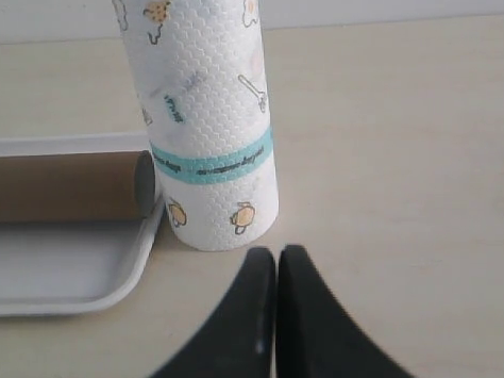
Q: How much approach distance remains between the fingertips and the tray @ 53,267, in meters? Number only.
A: 0.213
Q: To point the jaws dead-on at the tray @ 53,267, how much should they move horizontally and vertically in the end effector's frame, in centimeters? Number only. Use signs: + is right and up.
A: (-15.4, -13.5)
